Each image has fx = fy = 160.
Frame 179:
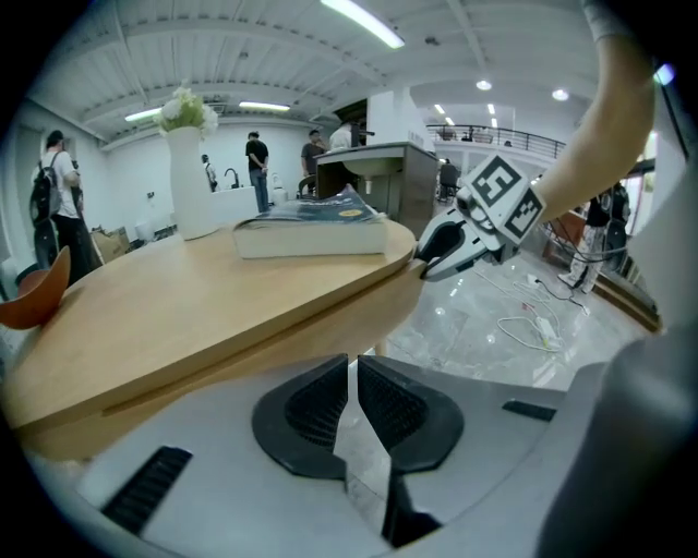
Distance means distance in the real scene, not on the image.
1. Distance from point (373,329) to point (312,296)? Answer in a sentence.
As the crow flies, point (312,296) to point (373,329) is 4.0 inches.
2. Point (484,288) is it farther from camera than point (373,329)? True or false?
True
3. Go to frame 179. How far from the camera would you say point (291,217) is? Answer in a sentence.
Point (291,217) is at a depth of 6.9 inches.
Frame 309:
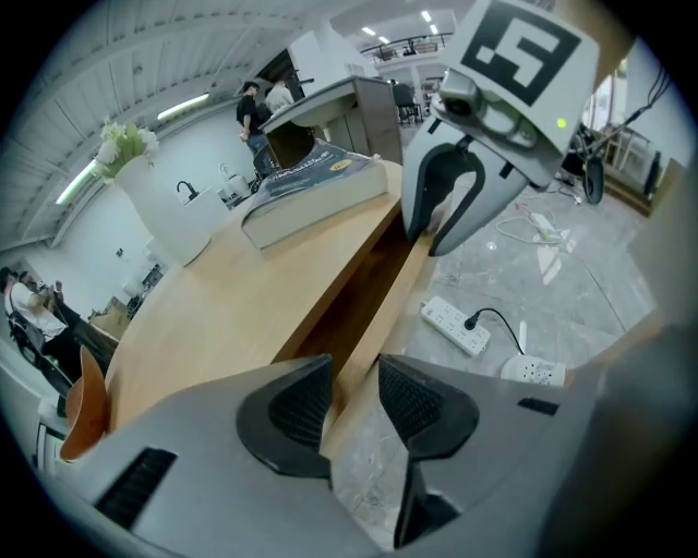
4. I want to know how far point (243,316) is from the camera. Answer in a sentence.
Point (243,316) sits 4.8 inches from the camera.
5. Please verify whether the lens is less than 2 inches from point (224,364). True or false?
False
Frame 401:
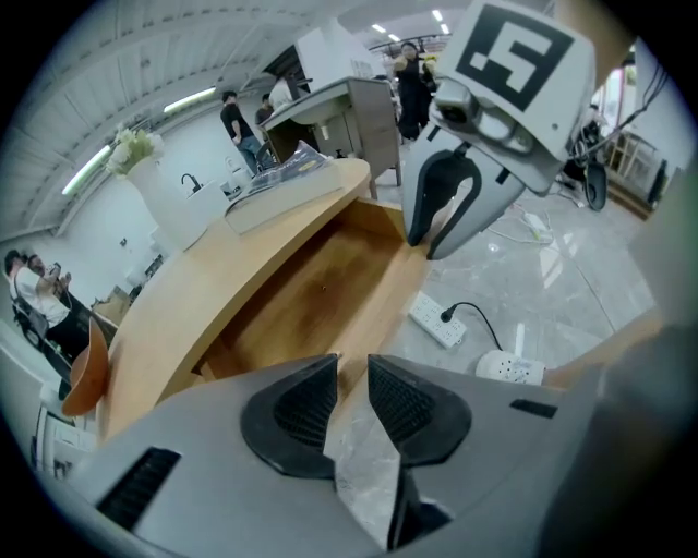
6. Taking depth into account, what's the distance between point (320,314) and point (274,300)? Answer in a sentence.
In the real scene, point (320,314) and point (274,300) are separated by 3.4 inches, point to point.
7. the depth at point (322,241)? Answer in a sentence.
The photo places point (322,241) at a depth of 12.5 inches.
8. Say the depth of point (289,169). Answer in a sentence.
Along the camera's viewing axis, point (289,169) is 10.3 inches out.
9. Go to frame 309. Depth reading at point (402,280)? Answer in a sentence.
Point (402,280) sits 5.0 inches from the camera.
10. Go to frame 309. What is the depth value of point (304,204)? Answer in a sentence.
From where the picture was taken, point (304,204) is about 6.7 inches away.
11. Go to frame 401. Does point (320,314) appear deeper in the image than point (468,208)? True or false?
True
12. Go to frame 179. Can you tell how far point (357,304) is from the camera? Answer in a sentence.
The range from the camera to point (357,304) is 6.1 inches.
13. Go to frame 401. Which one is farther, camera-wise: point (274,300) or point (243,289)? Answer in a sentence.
Between point (274,300) and point (243,289), the object deeper in the scene is point (274,300).
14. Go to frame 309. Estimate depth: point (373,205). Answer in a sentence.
In camera coordinates, point (373,205) has a depth of 7.1 inches.
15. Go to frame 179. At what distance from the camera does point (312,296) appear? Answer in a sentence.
The camera is separated from point (312,296) by 4.9 inches.
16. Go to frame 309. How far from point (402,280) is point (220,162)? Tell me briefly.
Straight-line distance, point (220,162) to point (402,280): 202.3 inches.
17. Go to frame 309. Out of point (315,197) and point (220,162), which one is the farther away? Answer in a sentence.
Comparing how far point (315,197) and point (220,162) are from the camera, the farther is point (220,162).
